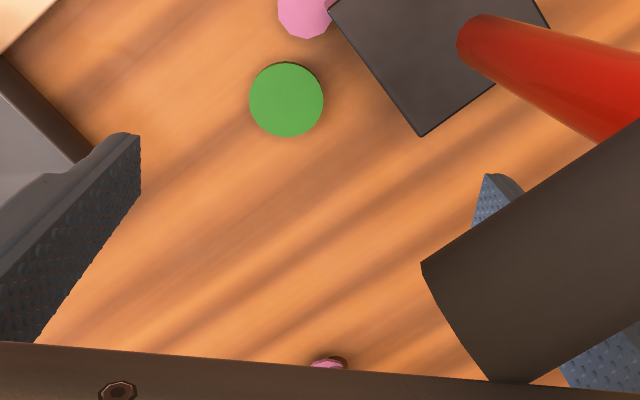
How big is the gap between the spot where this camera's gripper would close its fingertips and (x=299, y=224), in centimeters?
15.6

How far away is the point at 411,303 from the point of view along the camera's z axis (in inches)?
15.31

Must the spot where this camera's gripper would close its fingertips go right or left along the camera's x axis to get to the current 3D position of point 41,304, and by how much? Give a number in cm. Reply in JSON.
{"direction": "left", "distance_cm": 6.3}

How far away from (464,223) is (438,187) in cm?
3.3

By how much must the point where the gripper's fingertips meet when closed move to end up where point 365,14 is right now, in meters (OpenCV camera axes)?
(0.024, -0.080, 0.045)

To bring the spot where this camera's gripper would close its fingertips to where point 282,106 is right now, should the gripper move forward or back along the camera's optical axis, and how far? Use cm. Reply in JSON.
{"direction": "forward", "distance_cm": 11.4}

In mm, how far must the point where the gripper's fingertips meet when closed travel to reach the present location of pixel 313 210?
151

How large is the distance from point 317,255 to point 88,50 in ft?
0.624

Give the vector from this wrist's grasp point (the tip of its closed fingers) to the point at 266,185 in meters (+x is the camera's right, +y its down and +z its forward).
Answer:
(-0.032, -0.003, 0.142)

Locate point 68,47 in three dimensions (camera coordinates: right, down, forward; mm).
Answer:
(-145, -88, 313)

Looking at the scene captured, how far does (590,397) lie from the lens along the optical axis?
80 millimetres

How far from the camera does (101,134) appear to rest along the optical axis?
1.096 ft

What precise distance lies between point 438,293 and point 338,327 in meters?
0.321

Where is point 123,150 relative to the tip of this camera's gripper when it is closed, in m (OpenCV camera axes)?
(-0.063, -0.010, -0.027)

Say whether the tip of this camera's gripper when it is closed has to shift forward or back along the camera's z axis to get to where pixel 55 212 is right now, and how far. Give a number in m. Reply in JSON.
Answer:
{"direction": "back", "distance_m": 0.073}

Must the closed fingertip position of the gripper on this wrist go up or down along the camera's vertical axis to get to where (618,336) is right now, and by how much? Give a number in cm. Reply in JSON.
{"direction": "down", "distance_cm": 3.6}

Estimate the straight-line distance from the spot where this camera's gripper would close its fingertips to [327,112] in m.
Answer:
0.133

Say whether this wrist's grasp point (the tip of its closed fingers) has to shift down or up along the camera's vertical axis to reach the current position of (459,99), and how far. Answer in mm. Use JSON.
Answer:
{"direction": "up", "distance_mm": 44}

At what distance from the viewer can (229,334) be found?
1.296 ft

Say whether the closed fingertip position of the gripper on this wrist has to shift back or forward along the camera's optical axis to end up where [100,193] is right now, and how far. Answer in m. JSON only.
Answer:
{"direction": "back", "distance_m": 0.049}
